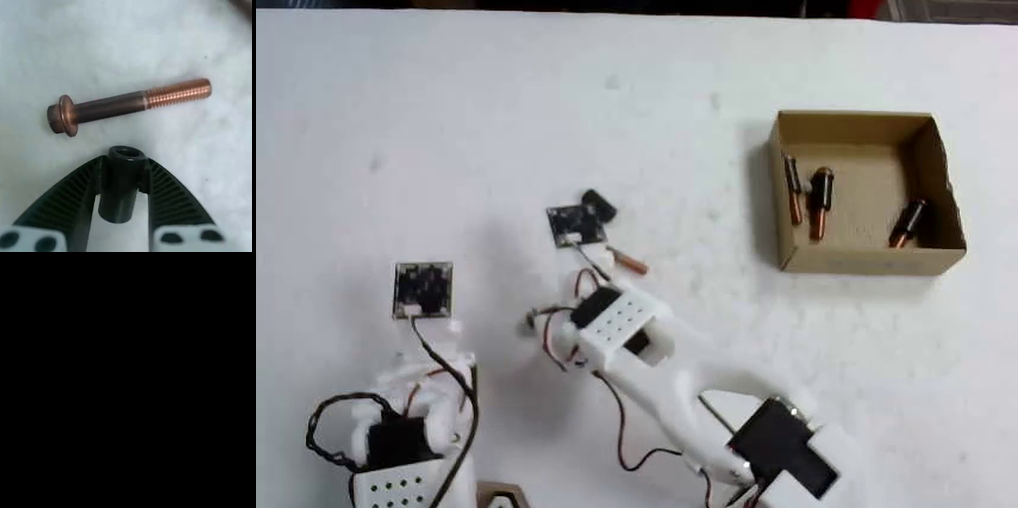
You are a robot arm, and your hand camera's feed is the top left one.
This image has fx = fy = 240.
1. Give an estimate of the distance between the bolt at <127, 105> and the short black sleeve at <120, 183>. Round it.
4 centimetres
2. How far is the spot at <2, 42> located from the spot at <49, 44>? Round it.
3 centimetres
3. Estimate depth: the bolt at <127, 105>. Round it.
11 centimetres
